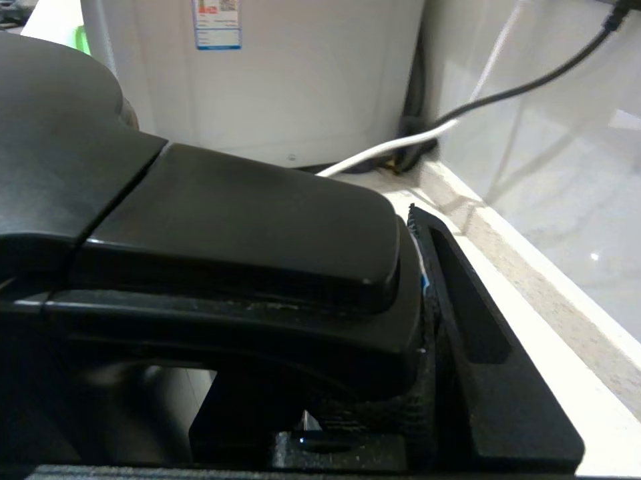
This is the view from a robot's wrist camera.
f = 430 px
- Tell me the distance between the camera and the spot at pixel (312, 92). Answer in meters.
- 0.513 metres
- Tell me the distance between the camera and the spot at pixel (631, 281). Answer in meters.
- 0.350 metres
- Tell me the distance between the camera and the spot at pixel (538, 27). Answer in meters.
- 0.391 metres
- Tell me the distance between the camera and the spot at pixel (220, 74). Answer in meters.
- 0.458 metres
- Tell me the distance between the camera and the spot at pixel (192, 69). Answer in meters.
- 0.444 metres
